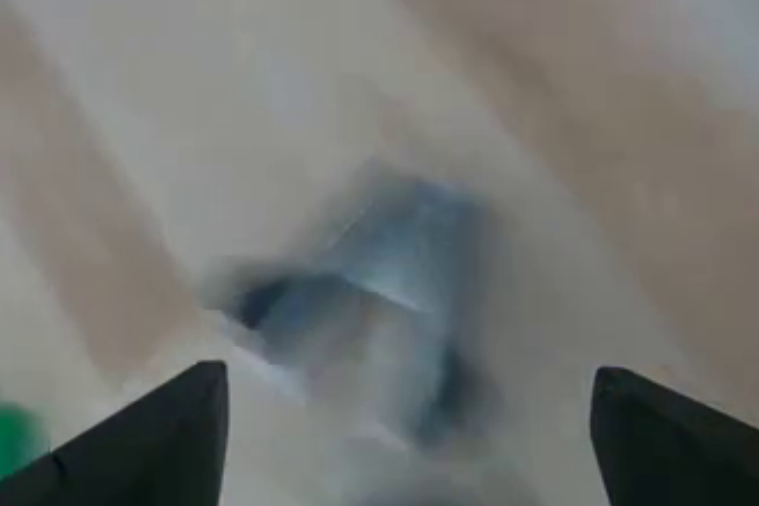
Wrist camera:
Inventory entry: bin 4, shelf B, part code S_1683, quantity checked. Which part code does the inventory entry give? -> S_1683
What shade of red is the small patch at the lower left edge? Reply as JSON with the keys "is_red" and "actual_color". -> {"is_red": false, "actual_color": "green"}
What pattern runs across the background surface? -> broad diagonal bands, pale and tan
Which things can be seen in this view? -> blurry blue-grey object, two black gripper fingers, green item at the edge
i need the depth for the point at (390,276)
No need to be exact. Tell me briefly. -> 15 centimeters or so.
